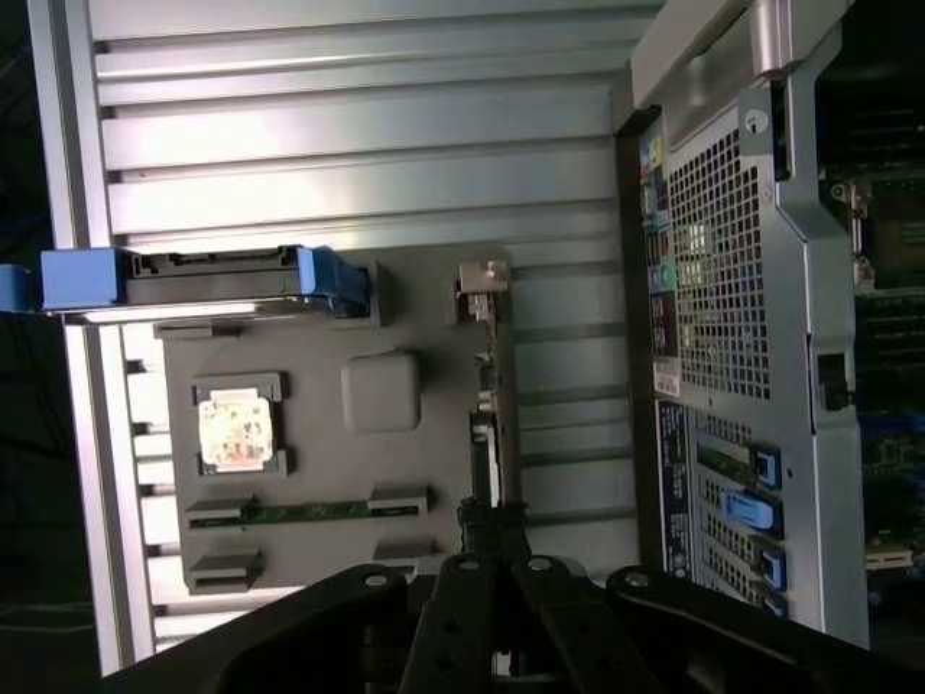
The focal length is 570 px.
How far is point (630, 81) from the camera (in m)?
0.307
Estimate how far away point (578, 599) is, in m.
0.095
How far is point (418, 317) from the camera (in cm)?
35.7
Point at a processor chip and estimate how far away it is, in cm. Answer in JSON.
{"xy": [236, 420], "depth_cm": 34.1}
